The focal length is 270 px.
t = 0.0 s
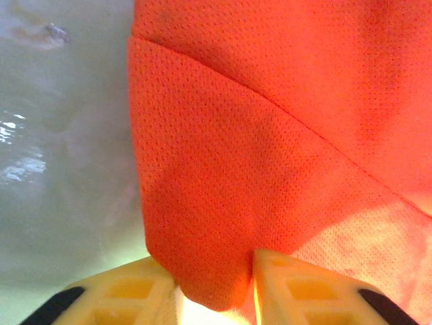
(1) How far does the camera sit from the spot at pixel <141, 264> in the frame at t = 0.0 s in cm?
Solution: 7.7
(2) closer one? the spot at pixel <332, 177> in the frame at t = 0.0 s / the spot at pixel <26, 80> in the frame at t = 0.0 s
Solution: spot at pixel <26, 80> in the frame at t = 0.0 s
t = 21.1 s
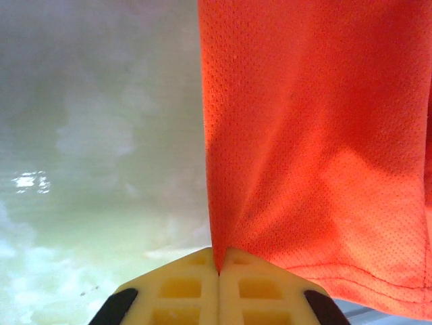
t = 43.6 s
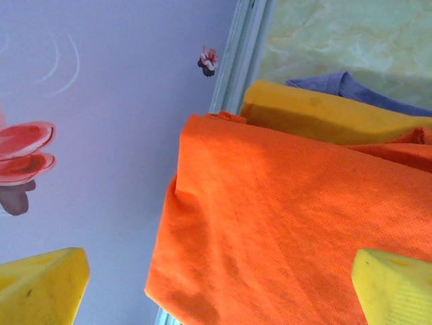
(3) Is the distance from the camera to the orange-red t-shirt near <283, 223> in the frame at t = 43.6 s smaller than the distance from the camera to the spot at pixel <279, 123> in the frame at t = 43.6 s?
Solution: yep
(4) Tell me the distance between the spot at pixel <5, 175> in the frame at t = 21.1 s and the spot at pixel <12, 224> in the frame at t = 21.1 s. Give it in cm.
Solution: 2.0
